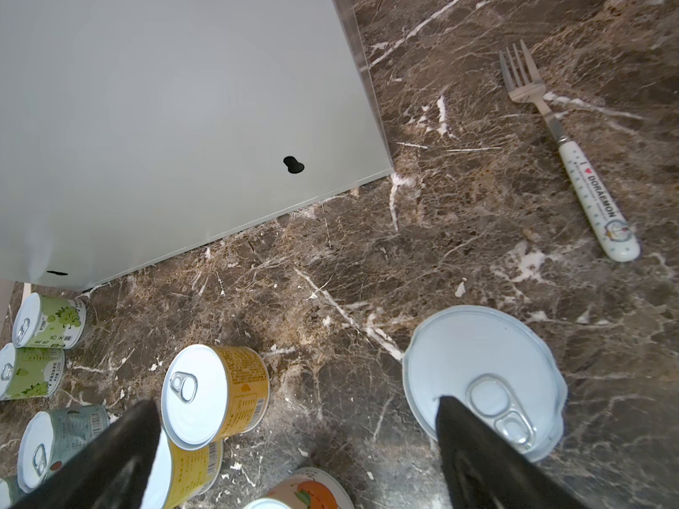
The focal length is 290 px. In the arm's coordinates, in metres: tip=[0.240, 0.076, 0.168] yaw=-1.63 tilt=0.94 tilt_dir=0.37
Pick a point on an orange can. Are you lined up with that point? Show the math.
Orange can: at (309, 489)
Spot straight below the gripper: (394, 383)
Offset right in the picture ≈ -0.061 m
Offset up in the picture ≈ -0.065 m
Picture right, in the arm's axes = (cos(yaw), sin(yaw)) = (cos(-1.63), sin(-1.63)) = (-0.059, -0.998)
Picture up, in the arm's axes = (-sin(yaw), cos(yaw)) = (0.998, -0.059)
Move = offset right × picture right + offset up × picture up = -0.061 × (-0.059, -0.998) + (-0.065) × (0.998, -0.059) = (-0.061, 0.065) m
New position = tip + move = (0.240, 0.076) + (-0.061, 0.065) = (0.179, 0.141) m
Length of the move = √((-0.061)² + 0.065²) = 0.089 m
Lined up (within 0.02 m)? 0.089 ≥ 0.02, so no
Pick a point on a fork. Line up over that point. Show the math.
Fork: at (567, 146)
Spot straight below the gripper: (394, 383)
Offset right in the picture ≈ 0.139 m
Offset up in the picture ≈ 0.146 m
Picture right, in the arm's axes = (cos(yaw), sin(yaw)) = (cos(-1.63), sin(-1.63)) = (-0.059, -0.998)
Picture up, in the arm's axes = (-sin(yaw), cos(yaw)) = (0.998, -0.059)
Move = offset right × picture right + offset up × picture up = 0.139 × (-0.059, -0.998) + 0.146 × (0.998, -0.059) = (0.138, -0.147) m
New position = tip + move = (0.240, 0.076) + (0.138, -0.147) = (0.378, -0.071) m
Length of the move = √(0.138² + (-0.147)²) = 0.202 m
Lined up before moving (within 0.02 m)? 0.202 ≥ 0.02, so no
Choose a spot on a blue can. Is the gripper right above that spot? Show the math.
Blue can: at (64, 435)
Spot straight below the gripper: (394, 383)
Offset right in the picture ≈ -0.360 m
Offset up in the picture ≈ -0.057 m
Picture right, in the arm's axes = (cos(yaw), sin(yaw)) = (cos(-1.63), sin(-1.63)) = (-0.059, -0.998)
Picture up, in the arm's axes = (-sin(yaw), cos(yaw)) = (0.998, -0.059)
Move = offset right × picture right + offset up × picture up = -0.360 × (-0.059, -0.998) + (-0.057) × (0.998, -0.059) = (-0.036, 0.363) m
New position = tip + move = (0.240, 0.076) + (-0.036, 0.363) = (0.204, 0.439) m
Length of the move = √((-0.036)² + 0.363²) = 0.365 m
Lined up (within 0.02 m)? 0.365 ≥ 0.02, so no
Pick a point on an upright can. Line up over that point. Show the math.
Upright can: at (482, 382)
Spot straight below the gripper: (394, 383)
Offset right in the picture ≈ 0.058 m
Offset up in the picture ≈ 0.005 m
Picture right, in the arm's axes = (cos(yaw), sin(yaw)) = (cos(-1.63), sin(-1.63)) = (-0.059, -0.998)
Picture up, in the arm's axes = (-sin(yaw), cos(yaw)) = (0.998, -0.059)
Move = offset right × picture right + offset up × picture up = 0.058 × (-0.059, -0.998) + 0.005 × (0.998, -0.059) = (0.002, -0.058) m
New position = tip + move = (0.240, 0.076) + (0.002, -0.058) = (0.242, 0.018) m
Length of the move = √(0.002² + (-0.058)²) = 0.058 m
Lined up before moving (within 0.02 m)? 0.058 ≥ 0.02, so no
